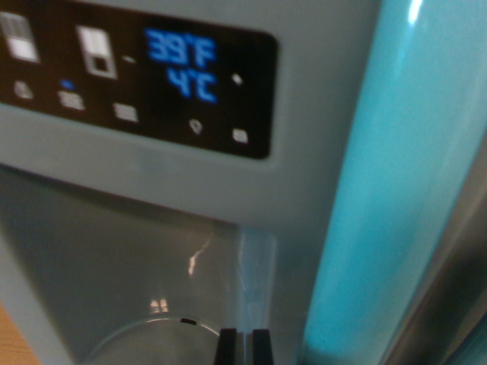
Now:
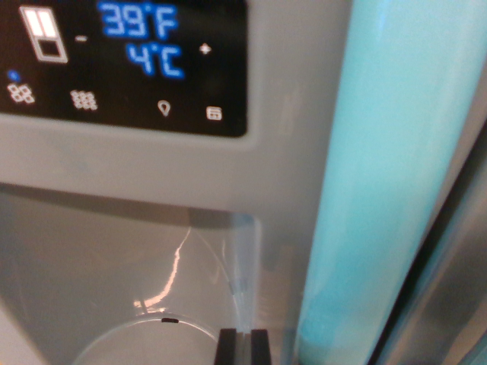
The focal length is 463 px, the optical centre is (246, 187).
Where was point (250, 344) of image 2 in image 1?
on the gripper
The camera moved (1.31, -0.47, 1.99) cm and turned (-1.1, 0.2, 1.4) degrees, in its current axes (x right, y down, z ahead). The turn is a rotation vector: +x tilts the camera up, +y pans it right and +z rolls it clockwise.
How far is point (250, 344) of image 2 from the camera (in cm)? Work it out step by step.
In image 1: it moves with the camera, so can't triangulate
Depth: about 13.5 cm
